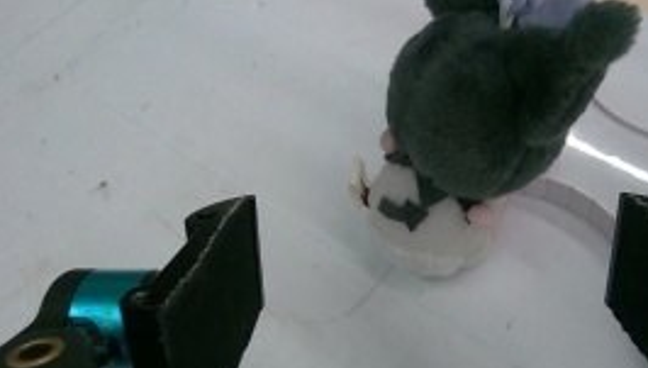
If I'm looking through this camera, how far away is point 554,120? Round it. Roughly 14 centimeters.
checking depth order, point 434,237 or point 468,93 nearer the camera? Point 468,93, it seems.
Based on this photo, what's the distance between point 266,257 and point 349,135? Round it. They're about 8 centimeters apart.
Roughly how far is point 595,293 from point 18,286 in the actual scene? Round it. That's roughly 27 centimeters.
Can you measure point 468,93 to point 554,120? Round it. About 3 centimeters apart.
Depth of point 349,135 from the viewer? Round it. About 28 centimeters.
